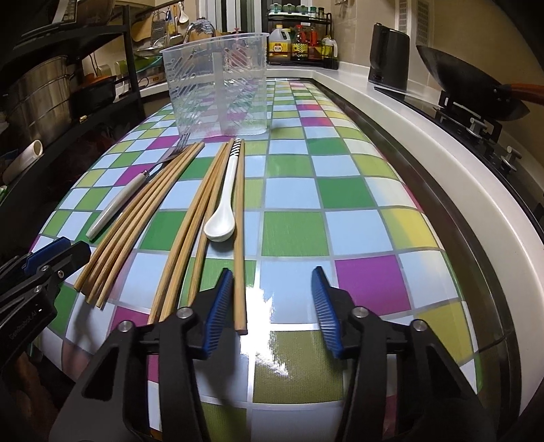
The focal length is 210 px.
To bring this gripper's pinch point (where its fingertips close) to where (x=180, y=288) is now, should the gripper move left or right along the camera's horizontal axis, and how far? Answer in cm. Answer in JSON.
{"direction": "left", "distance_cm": 6.2}

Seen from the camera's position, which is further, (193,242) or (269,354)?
(193,242)

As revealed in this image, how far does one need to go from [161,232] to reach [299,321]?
12.8cm

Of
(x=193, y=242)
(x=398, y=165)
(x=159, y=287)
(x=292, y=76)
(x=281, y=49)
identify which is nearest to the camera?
(x=159, y=287)

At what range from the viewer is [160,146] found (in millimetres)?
283

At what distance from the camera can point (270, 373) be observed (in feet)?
0.295

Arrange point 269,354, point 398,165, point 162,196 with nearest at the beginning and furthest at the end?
point 269,354, point 162,196, point 398,165

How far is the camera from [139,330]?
0.066 m

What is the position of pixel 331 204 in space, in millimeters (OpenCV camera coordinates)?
(52, -16, 176)

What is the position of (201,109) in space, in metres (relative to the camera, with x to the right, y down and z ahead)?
(-0.104, -0.167, 0.263)

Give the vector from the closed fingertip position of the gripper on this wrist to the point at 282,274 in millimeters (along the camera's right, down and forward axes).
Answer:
(6, -3, 4)

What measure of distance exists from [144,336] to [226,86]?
0.967ft

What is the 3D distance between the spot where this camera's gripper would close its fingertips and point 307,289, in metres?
0.023

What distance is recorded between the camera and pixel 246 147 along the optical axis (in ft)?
0.846

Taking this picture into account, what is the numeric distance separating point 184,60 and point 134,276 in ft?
0.890

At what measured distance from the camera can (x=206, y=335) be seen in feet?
0.228

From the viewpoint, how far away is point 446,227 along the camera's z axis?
158mm

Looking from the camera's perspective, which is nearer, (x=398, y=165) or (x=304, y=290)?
(x=304, y=290)

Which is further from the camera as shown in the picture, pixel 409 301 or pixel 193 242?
pixel 193 242

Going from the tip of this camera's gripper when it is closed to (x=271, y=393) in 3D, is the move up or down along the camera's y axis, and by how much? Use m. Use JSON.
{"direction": "down", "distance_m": 0.052}

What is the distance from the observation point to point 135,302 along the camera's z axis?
0.114 metres

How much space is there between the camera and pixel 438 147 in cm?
16.7

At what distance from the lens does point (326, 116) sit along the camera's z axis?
0.334 meters

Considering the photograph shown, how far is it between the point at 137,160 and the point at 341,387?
34.7 cm

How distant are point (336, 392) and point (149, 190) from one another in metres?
0.242

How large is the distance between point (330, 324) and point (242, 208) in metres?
0.123

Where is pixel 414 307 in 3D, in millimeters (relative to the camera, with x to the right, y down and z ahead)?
(93, 55, 105)
